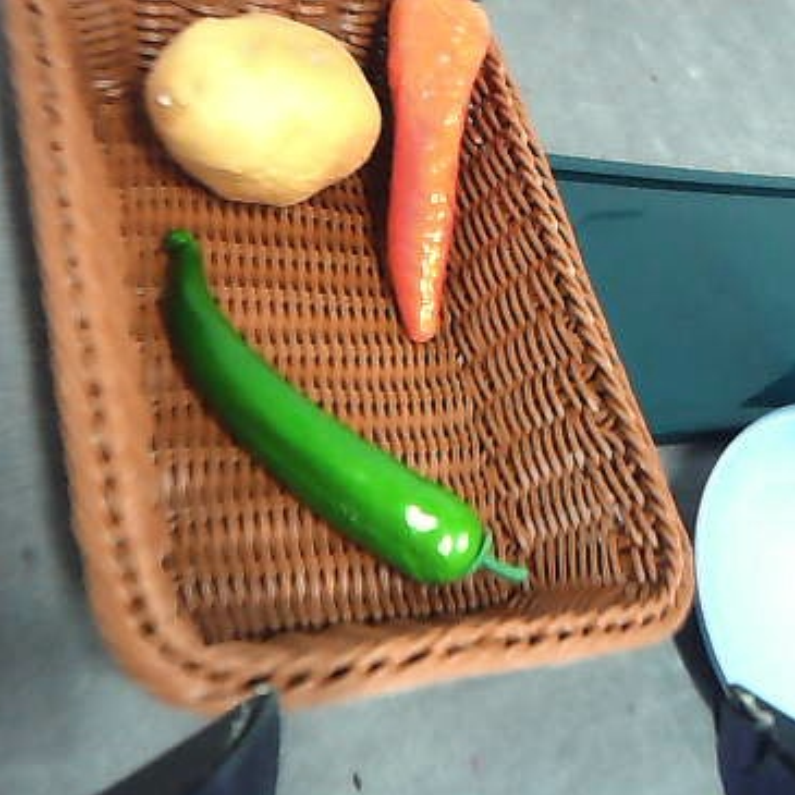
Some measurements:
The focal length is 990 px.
the carrot side-to-side offset relative to the gripper - 25 mm left
the green pepper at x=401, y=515 left-right relation to gripper - Left
the carrot depth along approach from the fingertips - 315 mm
the wicker basket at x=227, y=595 offset from gripper (L/R) - 86 mm left
forward reach from the jaw tips to the wicker basket - 169 mm
Fingers up or down in cam image for the carrot - Up
